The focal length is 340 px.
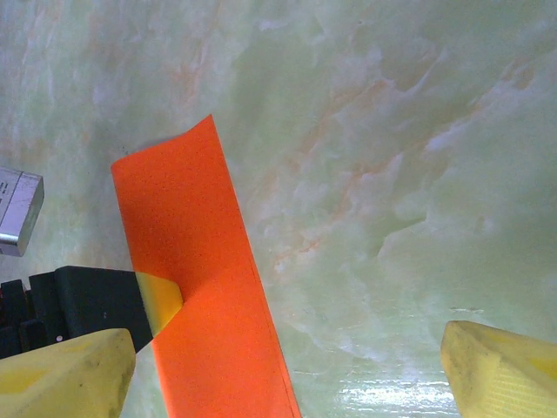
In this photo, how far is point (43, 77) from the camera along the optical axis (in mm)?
352

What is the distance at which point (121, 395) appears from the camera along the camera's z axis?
8.8cm

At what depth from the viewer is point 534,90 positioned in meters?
0.11

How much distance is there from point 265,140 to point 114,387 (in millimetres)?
132

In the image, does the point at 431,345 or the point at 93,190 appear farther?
the point at 93,190

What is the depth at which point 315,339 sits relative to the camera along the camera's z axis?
17.1 cm

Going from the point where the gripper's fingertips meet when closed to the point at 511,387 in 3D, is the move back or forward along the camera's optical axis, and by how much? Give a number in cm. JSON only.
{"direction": "back", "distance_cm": 2.6}

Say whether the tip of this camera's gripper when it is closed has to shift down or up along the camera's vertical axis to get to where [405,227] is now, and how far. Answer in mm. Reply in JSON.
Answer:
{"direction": "up", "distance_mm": 29}

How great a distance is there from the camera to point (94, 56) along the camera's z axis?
28.6 cm

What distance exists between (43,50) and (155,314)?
1.064 ft

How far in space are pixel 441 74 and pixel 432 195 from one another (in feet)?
0.15

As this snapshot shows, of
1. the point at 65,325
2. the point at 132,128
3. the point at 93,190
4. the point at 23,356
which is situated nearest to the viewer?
the point at 23,356

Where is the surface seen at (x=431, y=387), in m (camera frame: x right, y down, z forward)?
(0.062, 0.073, 0.139)

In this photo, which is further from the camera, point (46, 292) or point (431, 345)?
point (46, 292)

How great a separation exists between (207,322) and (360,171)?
0.14 m

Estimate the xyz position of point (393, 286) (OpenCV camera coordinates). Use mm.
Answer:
(49, 33, 146)

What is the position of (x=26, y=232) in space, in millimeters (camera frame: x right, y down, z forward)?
(-146, 13, 193)

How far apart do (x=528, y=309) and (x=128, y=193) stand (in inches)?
10.22

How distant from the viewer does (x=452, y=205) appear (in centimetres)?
13.1

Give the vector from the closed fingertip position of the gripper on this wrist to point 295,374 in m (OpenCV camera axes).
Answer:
(0.006, 0.051, 0.087)

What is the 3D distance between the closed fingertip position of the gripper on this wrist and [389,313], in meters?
0.07

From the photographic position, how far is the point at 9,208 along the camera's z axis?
0.602ft

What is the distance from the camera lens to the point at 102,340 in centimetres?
8.3

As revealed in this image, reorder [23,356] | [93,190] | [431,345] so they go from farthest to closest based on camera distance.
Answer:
[93,190]
[431,345]
[23,356]

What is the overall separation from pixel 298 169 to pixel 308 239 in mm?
35

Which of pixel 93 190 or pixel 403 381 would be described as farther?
pixel 93 190

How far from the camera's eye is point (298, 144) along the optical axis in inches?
6.72
